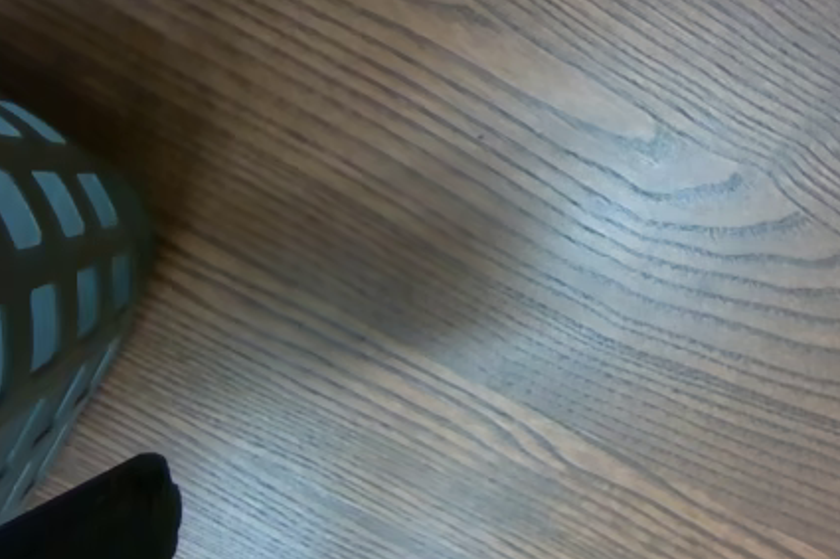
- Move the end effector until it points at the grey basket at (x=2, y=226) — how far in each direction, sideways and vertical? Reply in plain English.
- Correction is 10.0cm left and 2.2cm up.
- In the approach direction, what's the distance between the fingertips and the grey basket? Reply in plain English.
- 5.0cm from the fingertips.
